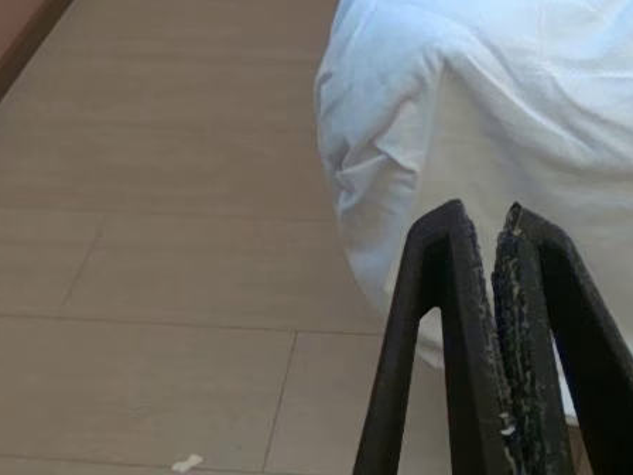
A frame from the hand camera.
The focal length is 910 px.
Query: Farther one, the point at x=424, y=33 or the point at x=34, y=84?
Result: The point at x=34, y=84
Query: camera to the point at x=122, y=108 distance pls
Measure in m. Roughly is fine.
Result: 1.4 meters
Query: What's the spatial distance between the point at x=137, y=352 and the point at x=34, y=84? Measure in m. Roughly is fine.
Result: 0.6 meters
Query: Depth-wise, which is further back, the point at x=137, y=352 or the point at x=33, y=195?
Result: The point at x=33, y=195
